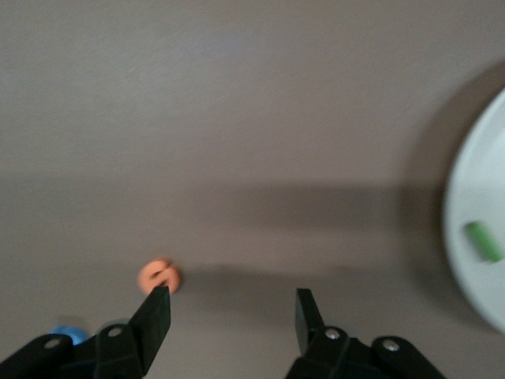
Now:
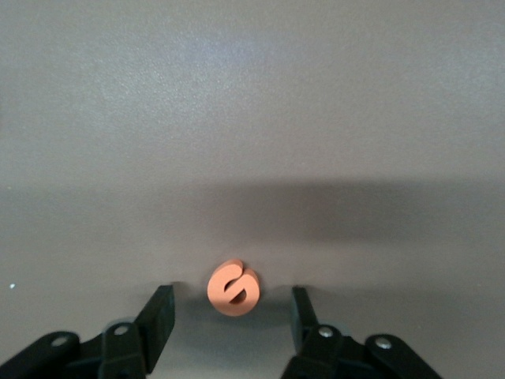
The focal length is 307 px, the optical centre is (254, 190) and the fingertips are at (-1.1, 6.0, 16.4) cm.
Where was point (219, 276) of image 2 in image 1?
[147, 269]
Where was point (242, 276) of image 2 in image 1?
[166, 269]
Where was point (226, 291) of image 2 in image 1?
[153, 279]
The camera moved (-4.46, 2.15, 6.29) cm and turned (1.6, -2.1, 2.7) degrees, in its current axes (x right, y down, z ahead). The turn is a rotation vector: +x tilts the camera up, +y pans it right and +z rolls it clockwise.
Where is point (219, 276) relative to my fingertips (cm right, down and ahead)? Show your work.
In image 1: (147, 269)
Lens distortion: small
With the camera's turn undone = (147, 269) rotated by (-1.6, 2.1, -2.7) degrees = (163, 282)
Disparity in x = 163 - 219 = -56 px
Pixels from centre = 163 - 254 = -91 px
Depth = (focal length * move right - pixels from centre * move ahead) / disparity = (307 * (-4.46) - (-91) * 6.29) / (-56) = (-1369.22 - (-572.39)) / (-56) = -796.83 / (-56) = 14.2 cm
Right of the camera = (x - centre x) * depth / focal length = (219 - 254) * 14.2 / 307 = -1.6 cm
Down from the camera = (y - centre y) * depth / focal length = (276 - 190) * 14.2 / 307 = 4.0 cm
Offset = (right, down, depth) - fingertips = (-1.6, 4.0, 14.2) - (-1.1, 6.0, 16.4) = (-0.5, -2.0, -2.2) cm
Between the fingers? no
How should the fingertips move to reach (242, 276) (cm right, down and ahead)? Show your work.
In image 1: (166, 269)
Lens distortion: small
With the camera's turn undone = (166, 269) rotated by (-1.6, 2.1, -2.7) degrees = (181, 281)
Disparity in x = 181 - 242 = -61 px
Pixels from centre = 181 - 254 = -73 px
Depth = (focal length * move right - pixels from centre * move ahead) / disparity = (307 * (-4.46) - (-73) * 6.29) / (-61) = (-1369.22 - (-459.17)) / (-61) = -910.05 / (-61) = 14.9 cm
Right of the camera = (x - centre x) * depth / focal length = (242 - 254) * 14.9 / 307 = -0.6 cm
Down from the camera = (y - centre y) * depth / focal length = (276 - 190) * 14.9 / 307 = 4.2 cm
Offset = (right, down, depth) - fingertips = (-0.6, 4.2, 14.9) - (-1.1, 6.0, 16.4) = (0.5, -1.8, -1.5) cm
Between the fingers? no
